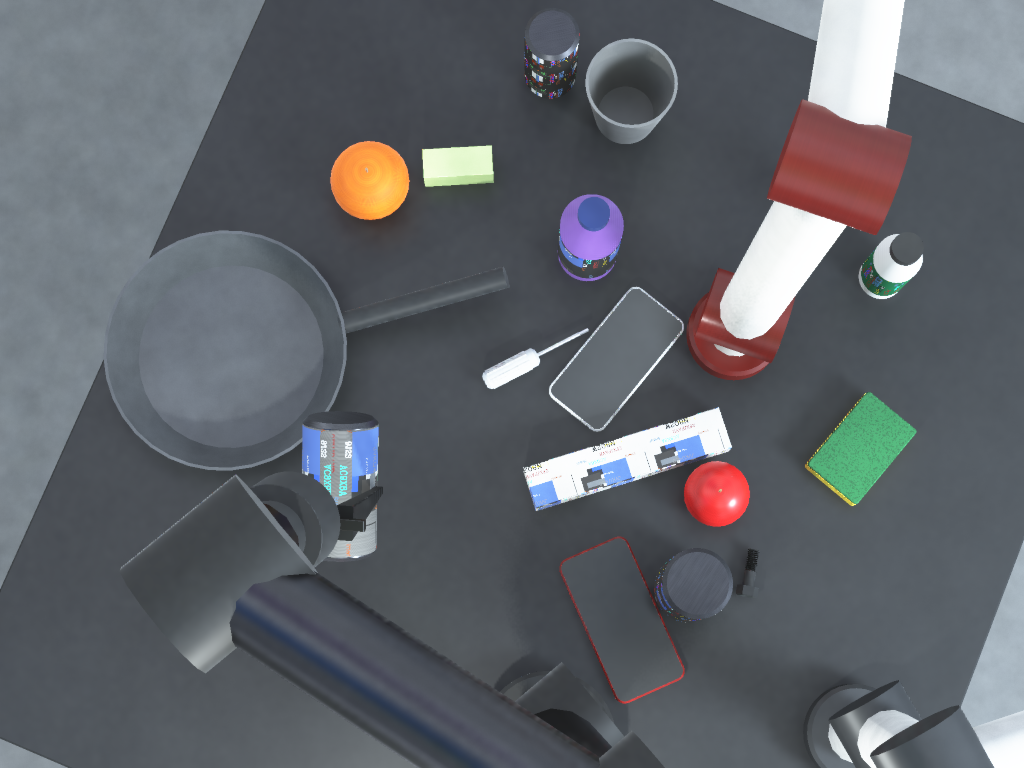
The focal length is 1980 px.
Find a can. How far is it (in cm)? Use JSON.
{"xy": [551, 52], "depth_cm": 189.8}
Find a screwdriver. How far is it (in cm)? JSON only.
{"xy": [519, 364], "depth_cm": 197.0}
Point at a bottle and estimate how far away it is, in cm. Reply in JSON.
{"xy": [590, 237], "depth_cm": 186.0}
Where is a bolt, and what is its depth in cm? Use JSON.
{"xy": [749, 576], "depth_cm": 194.3}
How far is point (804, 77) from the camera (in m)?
2.032
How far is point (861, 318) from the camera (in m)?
1.995
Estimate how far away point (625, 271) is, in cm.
200.3
